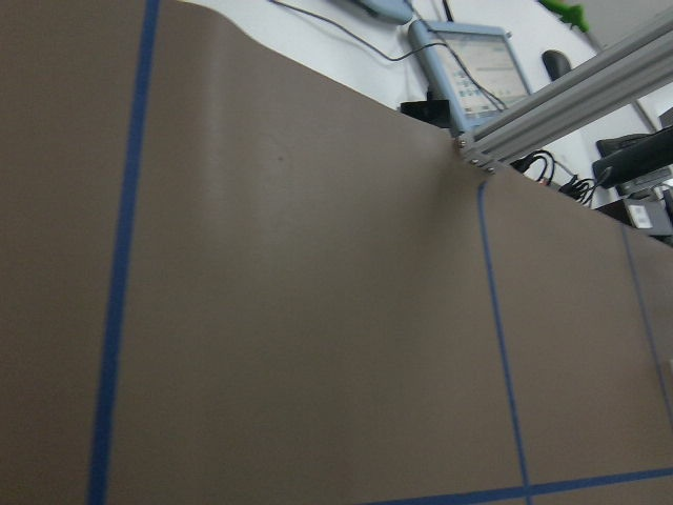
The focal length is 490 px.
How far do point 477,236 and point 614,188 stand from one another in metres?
0.793

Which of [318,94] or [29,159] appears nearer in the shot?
[29,159]

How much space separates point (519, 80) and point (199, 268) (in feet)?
2.746

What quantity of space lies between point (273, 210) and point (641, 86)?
1.235 feet

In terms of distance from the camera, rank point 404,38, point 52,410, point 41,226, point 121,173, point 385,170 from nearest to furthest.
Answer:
point 52,410 < point 41,226 < point 121,173 < point 385,170 < point 404,38

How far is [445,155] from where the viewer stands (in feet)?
1.906

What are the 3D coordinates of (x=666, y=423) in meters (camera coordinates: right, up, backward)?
(0.488, -0.249, -0.720)

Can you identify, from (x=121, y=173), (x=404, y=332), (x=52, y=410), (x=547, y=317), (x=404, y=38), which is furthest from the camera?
(x=404, y=38)

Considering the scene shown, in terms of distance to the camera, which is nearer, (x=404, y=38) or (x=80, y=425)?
(x=80, y=425)

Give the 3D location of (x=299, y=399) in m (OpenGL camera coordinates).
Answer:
(-0.028, -0.108, -0.366)

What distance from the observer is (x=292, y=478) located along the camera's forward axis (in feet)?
1.128

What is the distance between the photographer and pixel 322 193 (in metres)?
0.443

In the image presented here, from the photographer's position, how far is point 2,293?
0.895 ft

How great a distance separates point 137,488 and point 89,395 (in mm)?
61

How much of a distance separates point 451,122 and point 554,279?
0.973 feet

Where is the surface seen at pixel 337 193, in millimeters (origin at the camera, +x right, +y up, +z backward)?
(0, 58, -454)

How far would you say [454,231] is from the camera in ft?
1.795

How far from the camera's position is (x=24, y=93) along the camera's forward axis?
1.025 feet

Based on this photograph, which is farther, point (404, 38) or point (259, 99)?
point (404, 38)

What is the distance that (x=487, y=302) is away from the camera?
1.785ft

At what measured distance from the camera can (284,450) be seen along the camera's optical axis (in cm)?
34.6

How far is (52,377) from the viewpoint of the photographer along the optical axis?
275 millimetres

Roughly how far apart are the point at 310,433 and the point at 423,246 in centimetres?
22.9
